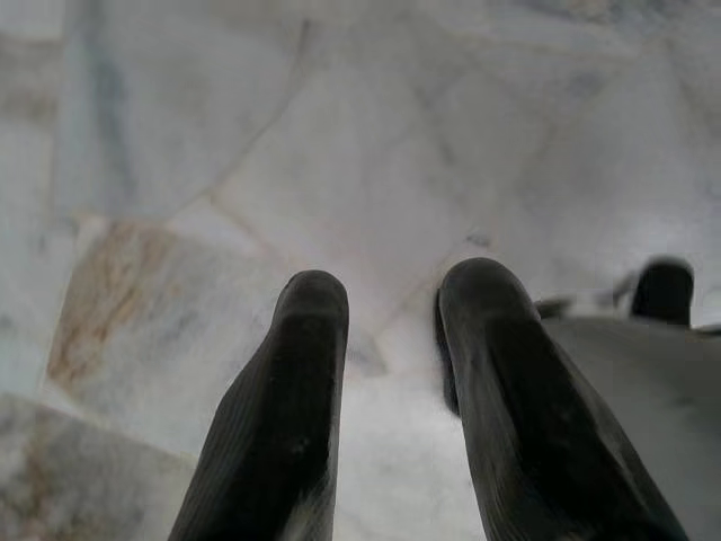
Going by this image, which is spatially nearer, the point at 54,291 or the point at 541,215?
the point at 541,215

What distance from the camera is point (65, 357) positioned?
69.7 cm

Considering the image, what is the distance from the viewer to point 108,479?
0.706 meters

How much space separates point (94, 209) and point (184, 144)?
0.553 feet

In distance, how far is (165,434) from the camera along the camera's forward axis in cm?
69.3

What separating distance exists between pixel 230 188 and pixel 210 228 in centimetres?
6.4

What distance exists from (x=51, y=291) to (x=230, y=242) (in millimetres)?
292

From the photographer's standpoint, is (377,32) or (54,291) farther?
(54,291)

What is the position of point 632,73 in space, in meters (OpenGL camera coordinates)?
(0.365, 0.264, -0.616)

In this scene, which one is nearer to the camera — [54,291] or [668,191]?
[668,191]

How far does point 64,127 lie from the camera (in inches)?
26.43

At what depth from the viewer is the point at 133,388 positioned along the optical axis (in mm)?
691

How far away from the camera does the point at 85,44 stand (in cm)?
66.4

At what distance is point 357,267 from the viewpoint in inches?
25.64

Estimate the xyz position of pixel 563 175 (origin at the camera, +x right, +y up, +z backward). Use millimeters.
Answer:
(274, 128, -625)

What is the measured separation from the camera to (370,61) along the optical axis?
63.3cm

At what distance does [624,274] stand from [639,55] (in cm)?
29.6

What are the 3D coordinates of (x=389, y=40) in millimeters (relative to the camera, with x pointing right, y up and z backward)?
(36, 316, -629)

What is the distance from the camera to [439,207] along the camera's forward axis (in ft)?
2.094

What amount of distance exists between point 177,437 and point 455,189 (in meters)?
0.552

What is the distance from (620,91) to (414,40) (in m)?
0.289
